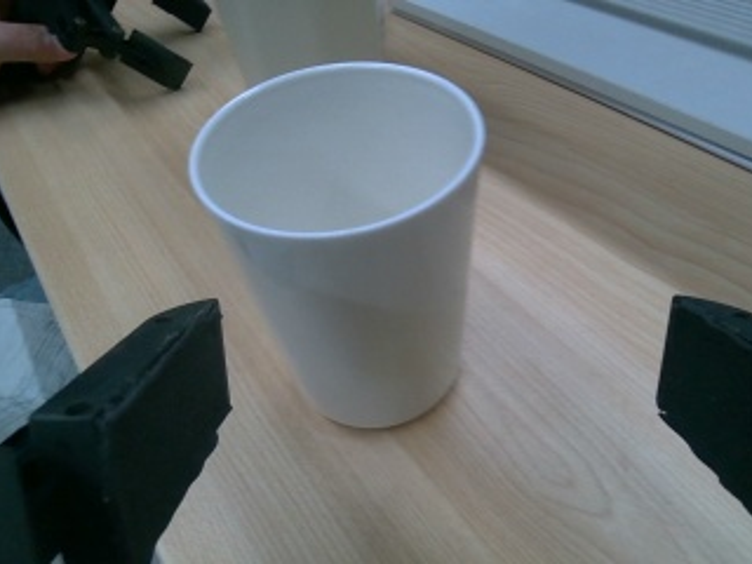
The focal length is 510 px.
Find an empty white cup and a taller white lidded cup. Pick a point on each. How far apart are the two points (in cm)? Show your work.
Empty white cup: pixel (348, 236), depth ≈ 10.6 cm
Taller white lidded cup: pixel (301, 36), depth ≈ 22.1 cm
Offset across the image ≈ 10.2 cm
Depth offset = 22.1 - 10.6 = 11.5 cm
Total distance = √(offset across the image² + depth offset²) = √(10.2² + 11.5²) = 15.4 cm
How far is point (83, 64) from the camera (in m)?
0.388
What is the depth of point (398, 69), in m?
0.143
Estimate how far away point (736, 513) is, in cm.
15.9
